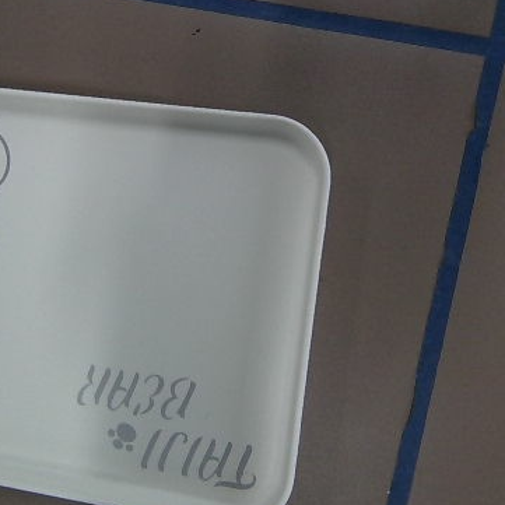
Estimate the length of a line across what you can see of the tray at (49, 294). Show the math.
Real size ~ 22.3 cm
Opposite edges: (26, 488), (74, 96)
Size in the image = sqrt((74 - 26)**2 + (488 - 96)**2) = 395 px
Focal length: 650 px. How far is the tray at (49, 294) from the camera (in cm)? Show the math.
Distance from the camera = focal length * real size / size in the image = 650 * 22.3 / 395 = 36.7 cm
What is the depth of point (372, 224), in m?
0.35
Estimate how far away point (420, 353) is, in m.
0.34
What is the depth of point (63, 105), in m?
0.37
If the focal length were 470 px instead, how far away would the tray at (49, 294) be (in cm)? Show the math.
Distance from the camera = focal length * real size / size in the image = 470 * 22.3 / 395 = 26.5 cm
